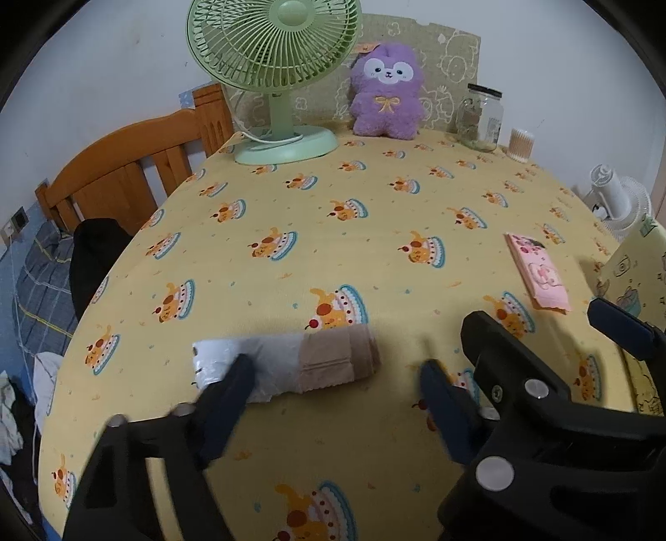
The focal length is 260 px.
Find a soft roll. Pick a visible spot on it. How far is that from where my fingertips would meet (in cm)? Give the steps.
Where the fingertips would meet: pixel (335, 358), depth: about 13.1 cm
Soft roll: pixel (286, 363), depth: about 11.6 cm
Ahead = object depth - fingertip depth = 11.6 - 13.1 = -1.5 cm
Right of the fingertips: about -2.3 cm
Down from the fingertips: about -0.1 cm
Straight-line distance = sqrt(ahead^2 + right^2 + down^2) = sqrt((-1.5)^2 + (-2.3)^2 + (-0.1)^2) = 2.7 cm
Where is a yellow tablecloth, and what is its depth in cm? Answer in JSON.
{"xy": [334, 233], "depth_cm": 20.4}
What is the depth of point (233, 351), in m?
0.116
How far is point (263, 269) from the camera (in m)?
0.178
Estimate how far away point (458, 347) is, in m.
0.133
